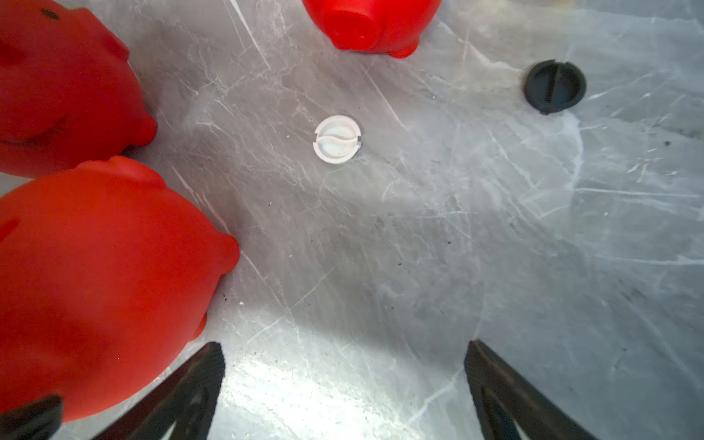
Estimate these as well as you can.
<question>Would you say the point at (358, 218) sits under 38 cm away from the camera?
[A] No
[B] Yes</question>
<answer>B</answer>
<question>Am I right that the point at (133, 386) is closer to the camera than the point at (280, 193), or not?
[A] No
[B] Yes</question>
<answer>B</answer>
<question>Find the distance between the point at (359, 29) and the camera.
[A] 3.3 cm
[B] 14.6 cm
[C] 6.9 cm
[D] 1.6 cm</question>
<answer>B</answer>
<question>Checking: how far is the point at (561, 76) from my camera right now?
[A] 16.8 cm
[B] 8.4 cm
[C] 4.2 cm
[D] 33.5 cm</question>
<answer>A</answer>
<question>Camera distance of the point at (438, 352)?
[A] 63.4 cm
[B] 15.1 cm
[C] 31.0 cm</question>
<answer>B</answer>
